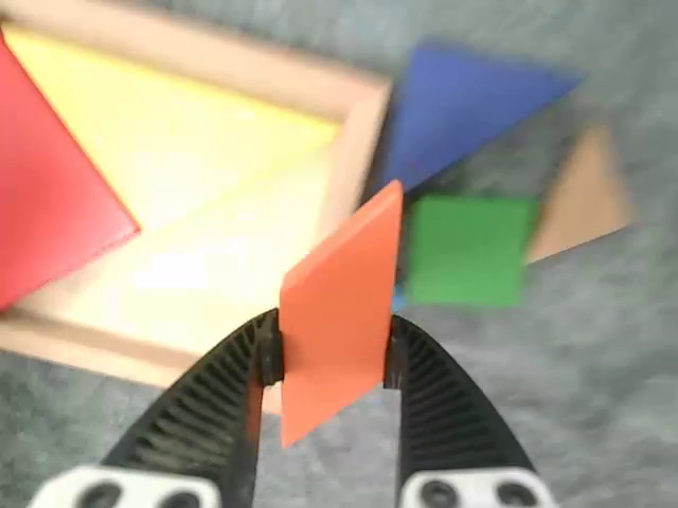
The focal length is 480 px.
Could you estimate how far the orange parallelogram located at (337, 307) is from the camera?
approx. 0.116 meters
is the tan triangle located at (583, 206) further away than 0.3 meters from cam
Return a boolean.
false
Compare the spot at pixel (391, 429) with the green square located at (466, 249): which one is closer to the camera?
the green square located at (466, 249)
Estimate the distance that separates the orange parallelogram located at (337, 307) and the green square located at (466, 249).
approx. 0.062 meters
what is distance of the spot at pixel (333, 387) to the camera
approx. 0.129 meters
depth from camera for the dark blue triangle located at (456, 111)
approx. 0.147 meters
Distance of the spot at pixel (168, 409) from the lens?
approx. 0.091 meters
